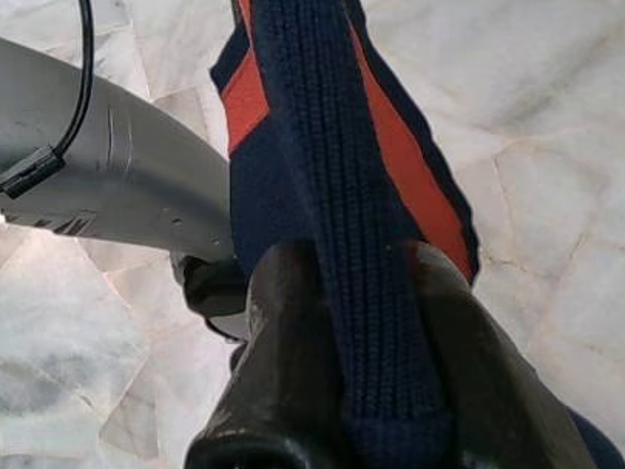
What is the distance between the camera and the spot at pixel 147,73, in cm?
roughly 111.3 cm

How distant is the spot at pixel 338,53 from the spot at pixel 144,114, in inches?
roughly 12.6 in

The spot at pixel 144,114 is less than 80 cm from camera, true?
yep

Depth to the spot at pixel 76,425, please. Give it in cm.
roughly 85.9 cm

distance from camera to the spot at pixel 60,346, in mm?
roughly 915 mm

